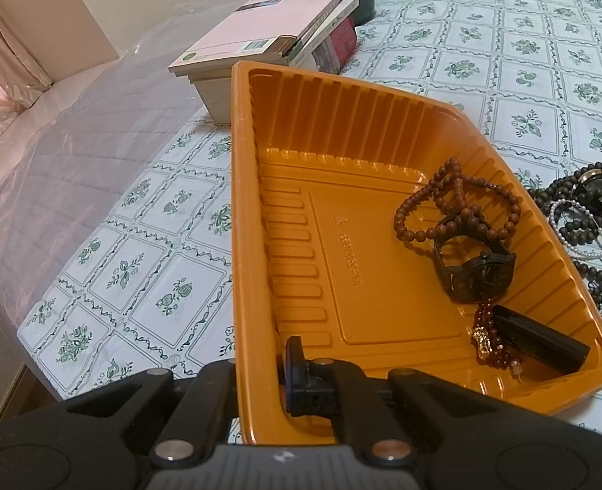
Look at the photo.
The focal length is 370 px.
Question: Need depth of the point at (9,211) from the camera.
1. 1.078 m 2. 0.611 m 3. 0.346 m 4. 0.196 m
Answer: 2

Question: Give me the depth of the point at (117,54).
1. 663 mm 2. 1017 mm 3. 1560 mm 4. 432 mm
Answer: 2

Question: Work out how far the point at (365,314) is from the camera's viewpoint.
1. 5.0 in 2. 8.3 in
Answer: 2

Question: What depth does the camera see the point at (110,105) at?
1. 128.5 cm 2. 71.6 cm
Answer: 2

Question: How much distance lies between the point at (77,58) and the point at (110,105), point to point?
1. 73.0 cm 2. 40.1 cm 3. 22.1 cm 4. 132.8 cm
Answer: 1

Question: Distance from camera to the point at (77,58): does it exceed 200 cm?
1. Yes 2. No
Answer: 2

